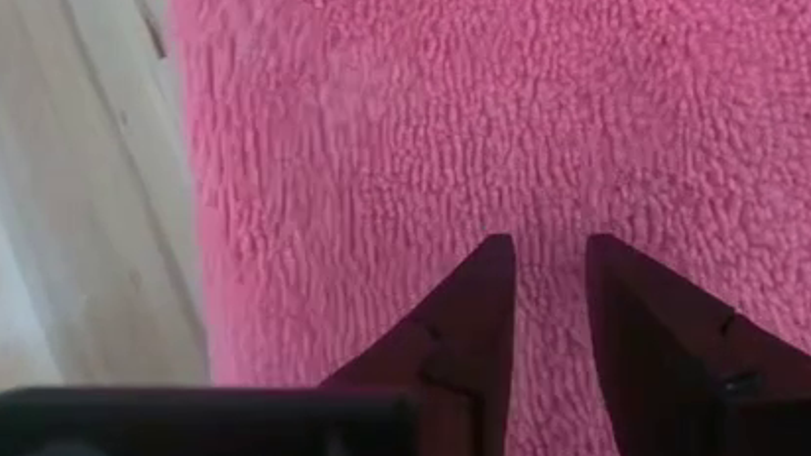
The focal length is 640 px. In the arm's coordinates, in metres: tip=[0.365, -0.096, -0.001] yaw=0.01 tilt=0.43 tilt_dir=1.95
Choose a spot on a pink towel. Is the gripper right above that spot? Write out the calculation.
Pink towel: pixel (672, 18)
Where the gripper would land: (551, 249)
Offset right in the picture ≈ 0.022 m
Offset up in the picture ≈ 0.042 m
Picture right, in the arm's axes = (cos(yaw), sin(yaw)) = (cos(0.01), sin(0.01)) = (1.000, 0.010)
Picture up, in the arm's axes = (-sin(yaw), cos(yaw)) = (-0.010, 1.000)
Move = offset right × picture right + offset up × picture up = 0.022 × (1.000, 0.010) + 0.042 × (-0.010, 1.000) = (0.022, 0.042) m
Target = tip + move = (0.365, -0.096) + (0.022, 0.042) = (0.387, -0.054) m
Length of the move = √(0.022² + 0.042²) = 0.047 m
Lined up (within 0.02 m)? 0.047 ≥ 0.02, so no
